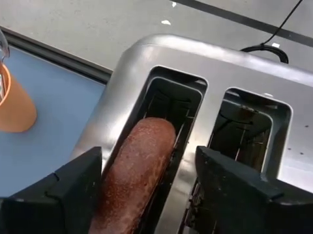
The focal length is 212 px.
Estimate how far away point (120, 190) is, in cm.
9.6
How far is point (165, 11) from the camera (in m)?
1.393
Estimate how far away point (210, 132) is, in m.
0.110
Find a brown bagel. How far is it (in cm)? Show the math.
Pixel: (136, 172)
Edge pixels: (109, 168), (154, 190)
Span in pixels = sqrt((154 - 109)^2 + (190 - 168)^2) = 50 px
Physical span ≈ 2.4 cm
Distance = focal length * physical span / span in pixels = 212 * 2.4 / 50 = 10.2 cm
